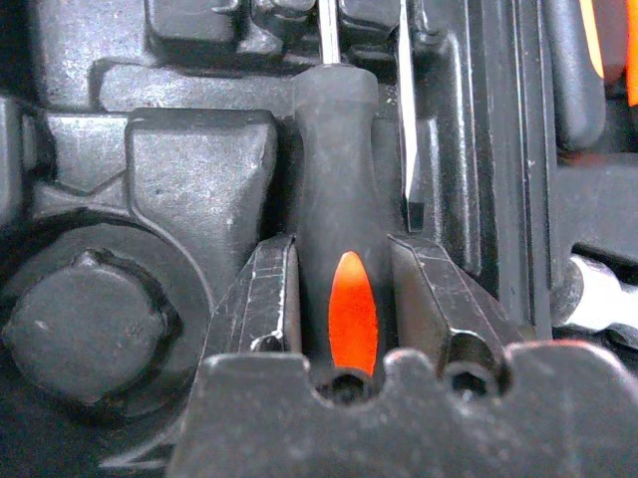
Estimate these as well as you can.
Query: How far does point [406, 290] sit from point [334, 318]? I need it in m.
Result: 0.016 m.
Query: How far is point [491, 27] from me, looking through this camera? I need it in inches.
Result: 4.0 in.
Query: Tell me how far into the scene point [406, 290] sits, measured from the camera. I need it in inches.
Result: 3.2 in.
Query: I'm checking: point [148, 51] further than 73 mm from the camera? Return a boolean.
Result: True
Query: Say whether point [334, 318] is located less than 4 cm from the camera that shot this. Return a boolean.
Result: False
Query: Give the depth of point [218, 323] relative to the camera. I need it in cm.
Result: 6.4 cm.
